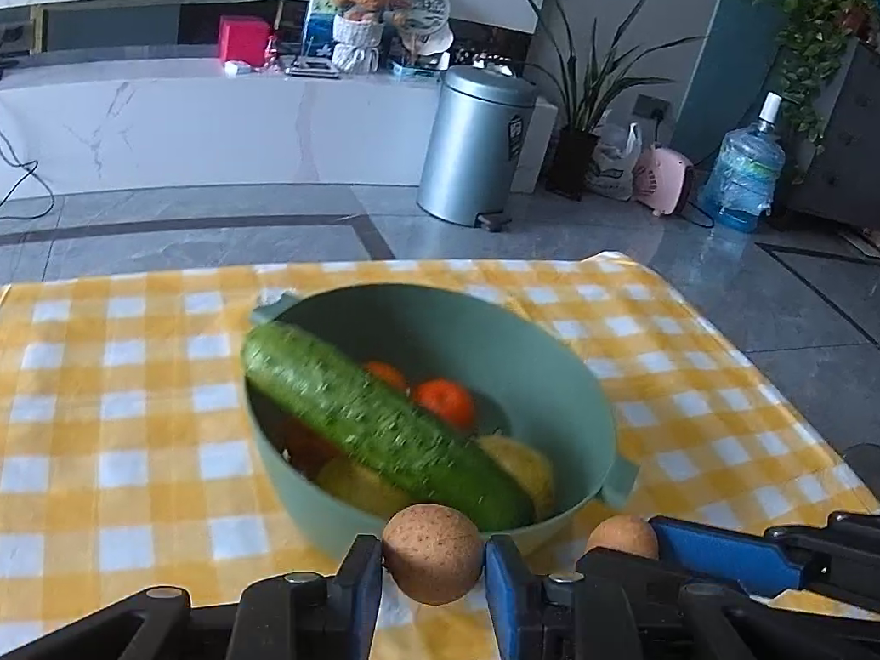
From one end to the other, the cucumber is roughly 15 cm.
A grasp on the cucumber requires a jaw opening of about 3 cm.
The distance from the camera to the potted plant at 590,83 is 185 cm.
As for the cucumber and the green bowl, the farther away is the green bowl.
